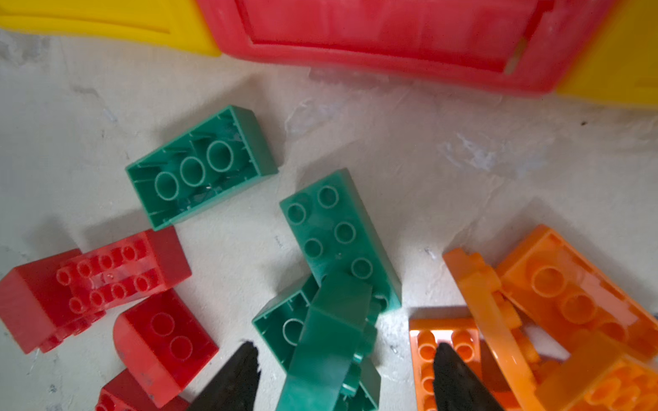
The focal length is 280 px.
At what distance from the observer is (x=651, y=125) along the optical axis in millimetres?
106

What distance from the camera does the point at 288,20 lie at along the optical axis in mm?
97

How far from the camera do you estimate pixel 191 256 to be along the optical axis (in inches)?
6.76

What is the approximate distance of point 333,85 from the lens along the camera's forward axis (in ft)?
0.443

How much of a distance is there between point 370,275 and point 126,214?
151mm

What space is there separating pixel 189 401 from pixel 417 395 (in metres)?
0.147

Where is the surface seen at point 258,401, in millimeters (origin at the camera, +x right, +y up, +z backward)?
(-42, -112, -177)

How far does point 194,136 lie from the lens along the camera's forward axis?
0.135 m

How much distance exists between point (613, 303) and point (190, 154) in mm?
198

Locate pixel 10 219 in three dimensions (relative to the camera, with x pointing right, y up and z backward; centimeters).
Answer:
(-21.0, -0.9, -20.2)

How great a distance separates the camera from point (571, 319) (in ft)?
0.367

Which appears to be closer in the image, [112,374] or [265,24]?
[265,24]

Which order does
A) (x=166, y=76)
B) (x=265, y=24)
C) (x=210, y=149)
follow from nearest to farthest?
(x=265, y=24) → (x=210, y=149) → (x=166, y=76)

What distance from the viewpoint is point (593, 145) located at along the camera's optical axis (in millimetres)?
112

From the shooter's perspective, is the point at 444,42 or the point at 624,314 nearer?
the point at 444,42

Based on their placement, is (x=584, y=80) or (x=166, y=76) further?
(x=166, y=76)

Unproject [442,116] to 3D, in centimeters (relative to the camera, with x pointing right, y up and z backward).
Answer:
(5.1, 3.7, -12.5)

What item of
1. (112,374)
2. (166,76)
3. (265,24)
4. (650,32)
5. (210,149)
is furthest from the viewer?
(112,374)

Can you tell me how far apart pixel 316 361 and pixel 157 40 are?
13.1cm

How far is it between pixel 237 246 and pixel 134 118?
0.289ft

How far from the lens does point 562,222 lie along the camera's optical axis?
0.120m

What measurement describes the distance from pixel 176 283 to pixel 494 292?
15.9 centimetres

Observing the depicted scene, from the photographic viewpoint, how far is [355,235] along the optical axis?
126mm
